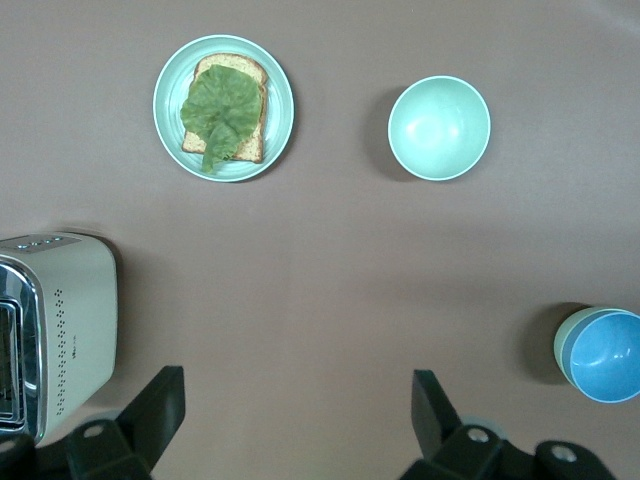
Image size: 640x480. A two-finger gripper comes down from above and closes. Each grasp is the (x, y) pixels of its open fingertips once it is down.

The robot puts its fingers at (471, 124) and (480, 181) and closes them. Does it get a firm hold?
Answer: No

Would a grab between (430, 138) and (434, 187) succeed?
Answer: Yes

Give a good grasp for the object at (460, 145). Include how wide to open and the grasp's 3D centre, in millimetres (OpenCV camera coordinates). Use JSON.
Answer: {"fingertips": [[415, 74], [434, 135]], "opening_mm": 86, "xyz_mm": [141, -192, 533]}

